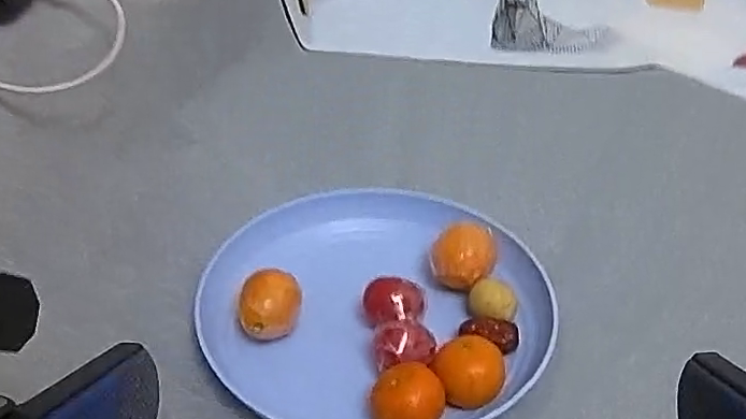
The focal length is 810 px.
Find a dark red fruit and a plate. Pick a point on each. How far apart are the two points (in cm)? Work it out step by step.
Dark red fruit: at (387, 301), depth ≈ 42.7 cm
Plate: at (310, 384), depth ≈ 40.3 cm
Difference across the image ≈ 5.6 cm
Depth difference = 42.7 − 40.3 = 2.4 cm
Straight-line distance = √(difference across the image² + depth difference²) = √(5.6² + 2.4²) = 6.1 cm
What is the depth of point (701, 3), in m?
0.740
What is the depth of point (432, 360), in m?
0.398
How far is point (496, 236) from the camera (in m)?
0.483
